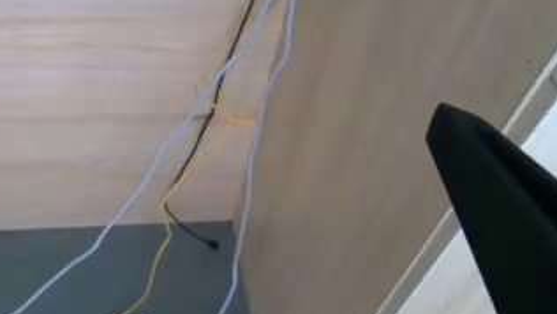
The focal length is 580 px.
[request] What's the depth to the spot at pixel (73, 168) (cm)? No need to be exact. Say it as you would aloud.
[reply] One hundred six centimetres
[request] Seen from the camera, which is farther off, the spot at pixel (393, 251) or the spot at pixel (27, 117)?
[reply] The spot at pixel (27, 117)
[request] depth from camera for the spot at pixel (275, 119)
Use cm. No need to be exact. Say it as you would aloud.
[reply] Ninety-seven centimetres
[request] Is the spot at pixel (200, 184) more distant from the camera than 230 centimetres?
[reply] No
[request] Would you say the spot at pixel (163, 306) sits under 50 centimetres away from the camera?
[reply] No
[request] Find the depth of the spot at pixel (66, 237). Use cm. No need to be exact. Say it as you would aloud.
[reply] One hundred fifteen centimetres
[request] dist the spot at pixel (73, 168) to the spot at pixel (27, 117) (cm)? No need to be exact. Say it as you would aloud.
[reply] Fifteen centimetres
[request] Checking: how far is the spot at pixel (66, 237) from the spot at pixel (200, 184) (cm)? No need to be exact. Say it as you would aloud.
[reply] Thirty centimetres
